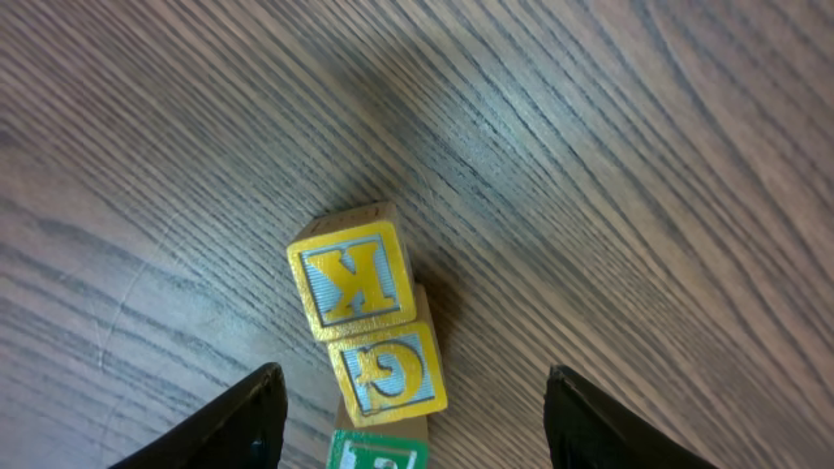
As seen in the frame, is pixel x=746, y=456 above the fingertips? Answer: No.
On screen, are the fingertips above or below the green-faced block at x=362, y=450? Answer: Above.
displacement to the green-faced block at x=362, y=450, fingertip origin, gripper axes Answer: 15 mm left; 41 mm down; 16 mm forward.
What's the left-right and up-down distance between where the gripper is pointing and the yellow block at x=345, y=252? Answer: 18 mm left; 20 mm up.
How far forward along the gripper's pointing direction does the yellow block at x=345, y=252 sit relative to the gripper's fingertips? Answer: About 27 mm.
